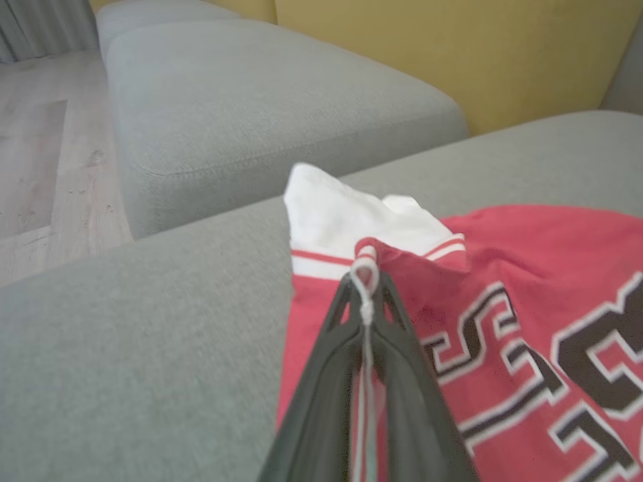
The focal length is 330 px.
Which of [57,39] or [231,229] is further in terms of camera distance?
[57,39]

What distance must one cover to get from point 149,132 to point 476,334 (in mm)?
493

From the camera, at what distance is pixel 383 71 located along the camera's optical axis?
2.151 ft

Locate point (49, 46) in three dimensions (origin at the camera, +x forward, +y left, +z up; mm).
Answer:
(2622, 2000, 1435)

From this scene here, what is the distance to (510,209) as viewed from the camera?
20.5cm

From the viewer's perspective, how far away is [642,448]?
10.5 cm

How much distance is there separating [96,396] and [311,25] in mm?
1199

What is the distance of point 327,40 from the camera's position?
1023 millimetres

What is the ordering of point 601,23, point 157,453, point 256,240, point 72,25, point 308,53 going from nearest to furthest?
point 157,453, point 256,240, point 601,23, point 308,53, point 72,25

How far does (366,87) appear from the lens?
0.556 metres

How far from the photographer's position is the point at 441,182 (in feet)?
0.894

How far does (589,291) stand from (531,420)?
69mm

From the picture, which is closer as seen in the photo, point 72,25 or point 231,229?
point 231,229

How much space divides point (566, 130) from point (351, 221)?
1.155ft

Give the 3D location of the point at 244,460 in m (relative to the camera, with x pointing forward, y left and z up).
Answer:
(0.124, 0.029, -0.084)

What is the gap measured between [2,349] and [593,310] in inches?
11.68

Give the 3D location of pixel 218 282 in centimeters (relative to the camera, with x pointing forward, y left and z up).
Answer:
(20.3, 6.0, -2.5)

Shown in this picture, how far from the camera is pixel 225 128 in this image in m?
0.458

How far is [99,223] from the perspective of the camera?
91.9cm

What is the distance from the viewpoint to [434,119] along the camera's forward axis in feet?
1.780

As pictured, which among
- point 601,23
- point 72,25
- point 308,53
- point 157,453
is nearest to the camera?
point 157,453

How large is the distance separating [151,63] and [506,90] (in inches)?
27.84

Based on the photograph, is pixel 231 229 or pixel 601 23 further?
pixel 601 23
